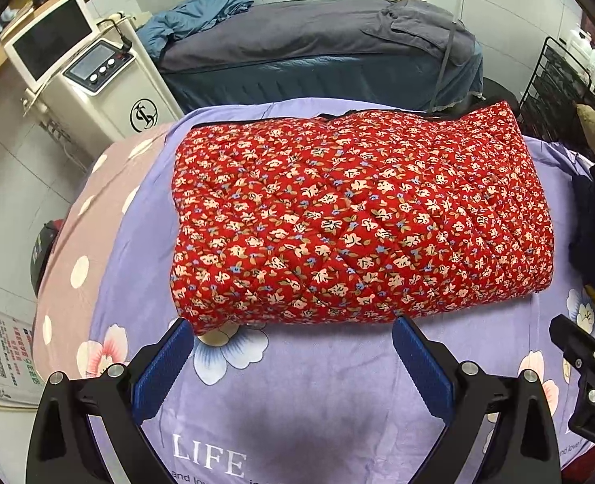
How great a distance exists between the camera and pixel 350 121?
0.25 meters

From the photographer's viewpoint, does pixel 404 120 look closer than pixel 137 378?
No

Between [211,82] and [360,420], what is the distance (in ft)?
4.27

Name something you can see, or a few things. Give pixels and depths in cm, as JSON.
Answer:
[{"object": "folded red floral quilted garment", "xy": [358, 225], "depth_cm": 18.9}, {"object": "lilac flowered bedsheet", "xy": [314, 403], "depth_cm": 22.6}]

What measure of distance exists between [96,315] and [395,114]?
0.53 metres

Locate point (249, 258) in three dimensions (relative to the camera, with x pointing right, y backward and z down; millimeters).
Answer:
(-38, -196, 13)

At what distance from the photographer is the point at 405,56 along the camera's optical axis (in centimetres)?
56.5

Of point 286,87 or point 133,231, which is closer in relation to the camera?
point 133,231

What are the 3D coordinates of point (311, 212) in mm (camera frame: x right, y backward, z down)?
(11, -202, -24)

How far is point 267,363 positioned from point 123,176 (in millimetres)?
478

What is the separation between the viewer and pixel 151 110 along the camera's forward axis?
741mm

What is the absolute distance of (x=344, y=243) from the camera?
0.19 meters

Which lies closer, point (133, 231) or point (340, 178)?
point (340, 178)

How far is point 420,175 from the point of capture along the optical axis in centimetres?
20.0

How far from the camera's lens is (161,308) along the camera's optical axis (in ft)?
0.97

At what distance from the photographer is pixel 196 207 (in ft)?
0.74

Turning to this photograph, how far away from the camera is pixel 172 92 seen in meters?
1.06

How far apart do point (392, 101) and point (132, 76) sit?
948 mm
